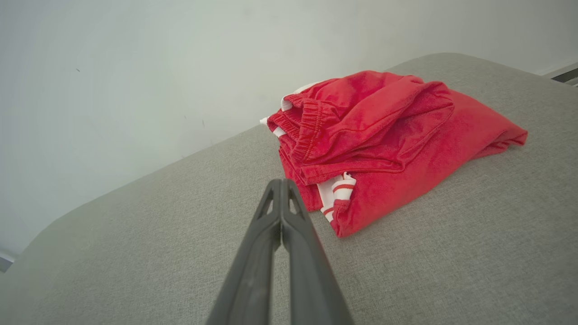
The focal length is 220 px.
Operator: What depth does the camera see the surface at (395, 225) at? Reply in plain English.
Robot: The camera is separated from the surface at (395, 225) by 0.181 m.
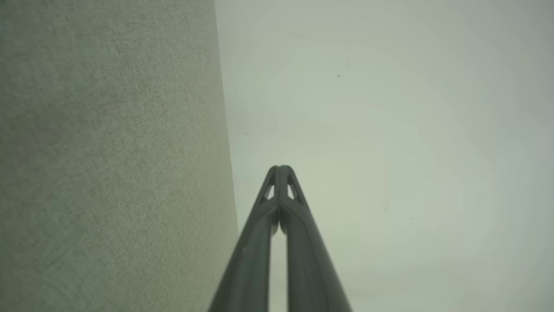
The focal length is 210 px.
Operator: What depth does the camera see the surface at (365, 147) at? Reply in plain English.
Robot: The camera is separated from the surface at (365, 147) by 0.602 m.
